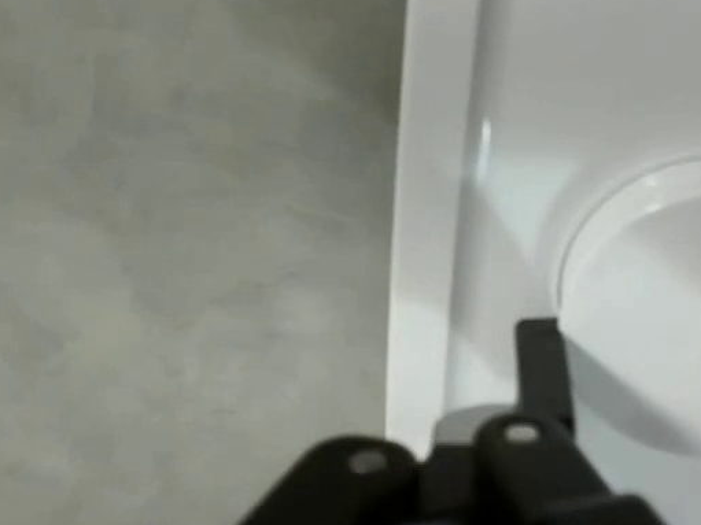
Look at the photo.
[INFO] distance camera to the spot at (649, 488): 178 mm
[INFO] depth order the spot at (626, 2) vs the spot at (93, 259) - farther: the spot at (93, 259)
[INFO] closer to camera (the spot at (501, 211) vs the spot at (565, 450)): the spot at (565, 450)
[INFO] viewer distance to the spot at (500, 37): 148 mm
[INFO] estimated depth of the spot at (369, 119): 334 mm
